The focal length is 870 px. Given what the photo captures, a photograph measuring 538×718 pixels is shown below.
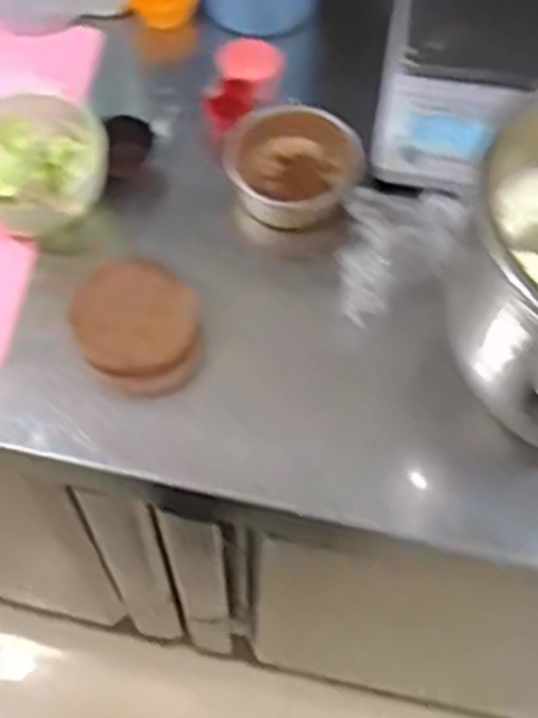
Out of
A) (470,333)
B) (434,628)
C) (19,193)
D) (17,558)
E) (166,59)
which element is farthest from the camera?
(17,558)

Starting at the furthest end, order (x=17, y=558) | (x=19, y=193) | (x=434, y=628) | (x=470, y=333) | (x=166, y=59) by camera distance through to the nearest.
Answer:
(x=17, y=558)
(x=434, y=628)
(x=166, y=59)
(x=19, y=193)
(x=470, y=333)

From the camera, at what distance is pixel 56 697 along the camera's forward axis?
1414 mm

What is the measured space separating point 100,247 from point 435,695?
0.88m

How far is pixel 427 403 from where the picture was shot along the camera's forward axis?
2.537 feet

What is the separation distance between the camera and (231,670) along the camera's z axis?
1.38m

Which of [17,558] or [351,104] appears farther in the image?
[17,558]

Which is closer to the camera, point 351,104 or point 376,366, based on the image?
point 376,366

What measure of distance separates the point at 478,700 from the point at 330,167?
853 millimetres

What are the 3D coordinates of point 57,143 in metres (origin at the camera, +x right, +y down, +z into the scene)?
(-0.187, -0.191, 0.758)

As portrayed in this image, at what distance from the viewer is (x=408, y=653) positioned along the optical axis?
128.0 centimetres

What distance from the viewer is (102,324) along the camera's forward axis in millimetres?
651

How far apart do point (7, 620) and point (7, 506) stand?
18.9 centimetres

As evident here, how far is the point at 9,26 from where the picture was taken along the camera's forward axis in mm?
881

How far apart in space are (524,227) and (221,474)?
0.33 metres

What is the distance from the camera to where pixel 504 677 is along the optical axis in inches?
48.86

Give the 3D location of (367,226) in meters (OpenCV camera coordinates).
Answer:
(0.082, -0.112, 0.729)

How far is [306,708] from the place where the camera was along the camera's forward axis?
136.2cm

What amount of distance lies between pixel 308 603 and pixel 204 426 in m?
0.59

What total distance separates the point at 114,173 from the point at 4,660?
96.6 cm

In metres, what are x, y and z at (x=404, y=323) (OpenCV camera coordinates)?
(0.114, -0.031, 0.739)

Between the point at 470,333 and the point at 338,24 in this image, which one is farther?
the point at 338,24

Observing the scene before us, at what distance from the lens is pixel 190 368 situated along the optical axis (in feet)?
2.21
